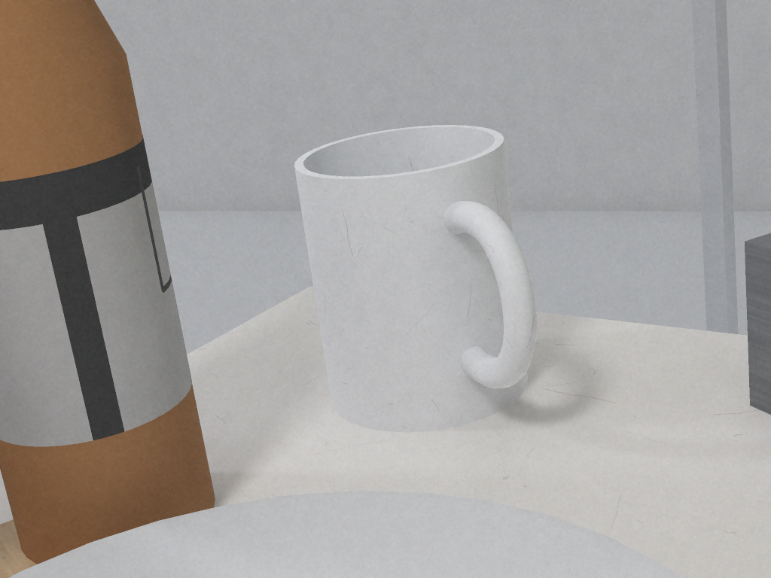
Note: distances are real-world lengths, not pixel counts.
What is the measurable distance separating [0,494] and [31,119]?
15.2cm

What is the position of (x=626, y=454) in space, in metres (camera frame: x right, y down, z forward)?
(0.074, 0.051, 0.370)

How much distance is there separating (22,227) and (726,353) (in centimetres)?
24.9

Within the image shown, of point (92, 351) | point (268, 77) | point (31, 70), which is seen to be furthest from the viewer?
point (268, 77)

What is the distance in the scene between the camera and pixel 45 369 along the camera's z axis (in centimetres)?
32.4

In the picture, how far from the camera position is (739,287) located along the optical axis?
261.0cm

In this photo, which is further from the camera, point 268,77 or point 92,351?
point 268,77

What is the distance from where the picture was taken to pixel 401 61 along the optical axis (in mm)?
3364

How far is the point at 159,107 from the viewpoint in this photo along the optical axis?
12.366ft

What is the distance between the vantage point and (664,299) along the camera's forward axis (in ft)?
8.52

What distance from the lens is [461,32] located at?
3259 mm

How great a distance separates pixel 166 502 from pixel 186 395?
0.03 metres

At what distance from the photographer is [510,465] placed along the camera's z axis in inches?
14.66

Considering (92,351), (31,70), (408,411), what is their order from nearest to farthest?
1. (31,70)
2. (92,351)
3. (408,411)

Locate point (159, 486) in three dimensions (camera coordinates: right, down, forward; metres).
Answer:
(-0.064, 0.057, 0.345)

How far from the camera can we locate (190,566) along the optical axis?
31.4 cm

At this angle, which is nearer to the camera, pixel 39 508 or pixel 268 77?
pixel 39 508

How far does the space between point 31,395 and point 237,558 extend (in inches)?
2.82

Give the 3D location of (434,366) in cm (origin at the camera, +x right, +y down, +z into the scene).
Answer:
(1.6, 2.5, 39.5)

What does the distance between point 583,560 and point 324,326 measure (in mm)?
152

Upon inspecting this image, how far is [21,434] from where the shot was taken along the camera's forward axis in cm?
33.3

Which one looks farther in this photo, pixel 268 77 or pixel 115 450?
pixel 268 77

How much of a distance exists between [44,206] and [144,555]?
0.10 metres
